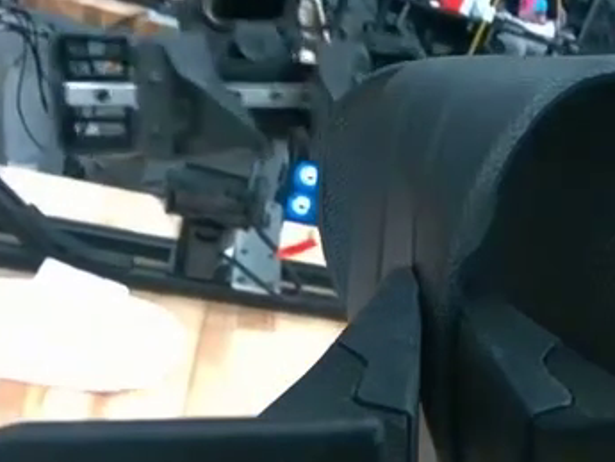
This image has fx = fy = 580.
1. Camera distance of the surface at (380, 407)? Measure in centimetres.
Roughly 6.1 centimetres from the viewpoint.
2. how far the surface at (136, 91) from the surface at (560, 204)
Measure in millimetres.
My estimate is 202 millimetres.
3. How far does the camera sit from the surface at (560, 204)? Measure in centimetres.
The camera is 14.2 centimetres from the surface at (560, 204).
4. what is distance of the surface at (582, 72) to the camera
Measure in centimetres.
Looks like 9.6 centimetres.
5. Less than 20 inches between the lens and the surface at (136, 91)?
yes
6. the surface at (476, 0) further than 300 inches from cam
no
